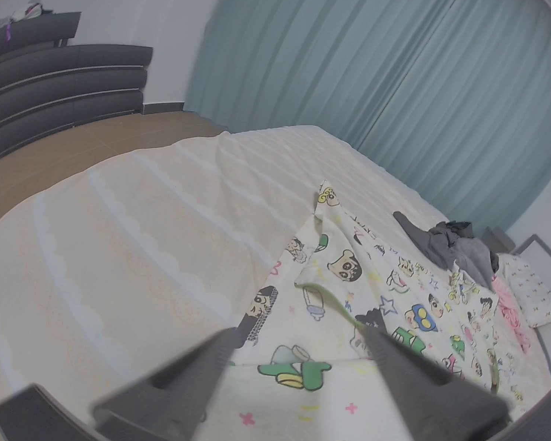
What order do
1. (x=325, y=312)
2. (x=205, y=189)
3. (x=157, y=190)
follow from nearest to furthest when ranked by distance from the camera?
1. (x=325, y=312)
2. (x=157, y=190)
3. (x=205, y=189)

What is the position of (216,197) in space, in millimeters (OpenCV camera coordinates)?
(-78, -30, 251)

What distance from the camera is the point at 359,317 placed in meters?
0.165

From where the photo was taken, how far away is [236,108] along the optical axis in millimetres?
1599

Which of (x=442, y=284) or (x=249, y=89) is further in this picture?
(x=249, y=89)

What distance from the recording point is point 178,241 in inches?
7.00

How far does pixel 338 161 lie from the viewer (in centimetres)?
66.7

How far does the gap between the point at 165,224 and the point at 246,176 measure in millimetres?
168

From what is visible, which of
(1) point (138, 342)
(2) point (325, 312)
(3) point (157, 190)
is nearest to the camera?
(1) point (138, 342)

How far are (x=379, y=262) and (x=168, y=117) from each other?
1.981 meters

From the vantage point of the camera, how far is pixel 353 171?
2.121ft

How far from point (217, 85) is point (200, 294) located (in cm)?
195.7

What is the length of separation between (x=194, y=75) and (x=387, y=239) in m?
2.114

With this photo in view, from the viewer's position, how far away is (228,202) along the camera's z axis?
25.2cm

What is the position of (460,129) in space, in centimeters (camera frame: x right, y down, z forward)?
(133.3, -70.8, 95.1)

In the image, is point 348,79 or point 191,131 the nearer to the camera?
point 348,79

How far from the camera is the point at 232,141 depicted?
1.390 feet

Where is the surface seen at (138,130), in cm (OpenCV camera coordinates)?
(-100.2, -65.4, 118.0)

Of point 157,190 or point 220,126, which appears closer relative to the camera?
point 157,190

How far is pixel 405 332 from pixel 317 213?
21.2 centimetres

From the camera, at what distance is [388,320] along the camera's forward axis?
178mm

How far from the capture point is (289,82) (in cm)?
133.0

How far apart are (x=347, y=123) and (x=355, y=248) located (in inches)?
54.72
